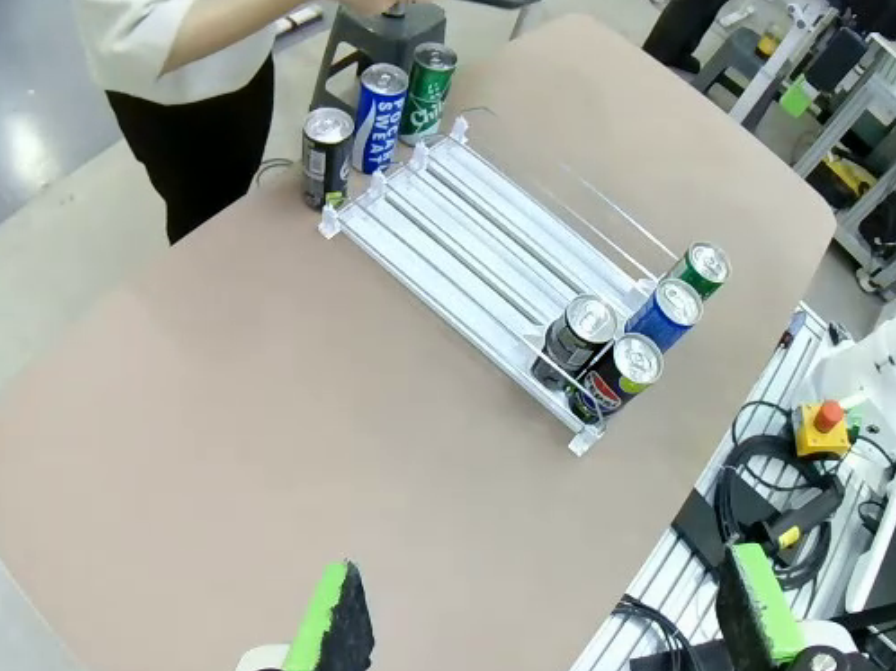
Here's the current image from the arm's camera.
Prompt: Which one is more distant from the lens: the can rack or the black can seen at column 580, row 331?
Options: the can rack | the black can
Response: the can rack

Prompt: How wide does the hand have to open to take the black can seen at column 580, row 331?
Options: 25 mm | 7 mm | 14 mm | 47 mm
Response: 47 mm

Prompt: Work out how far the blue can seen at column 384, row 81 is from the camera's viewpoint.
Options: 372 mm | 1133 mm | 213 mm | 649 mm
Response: 649 mm

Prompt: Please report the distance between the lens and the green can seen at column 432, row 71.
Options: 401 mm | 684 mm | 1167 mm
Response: 684 mm

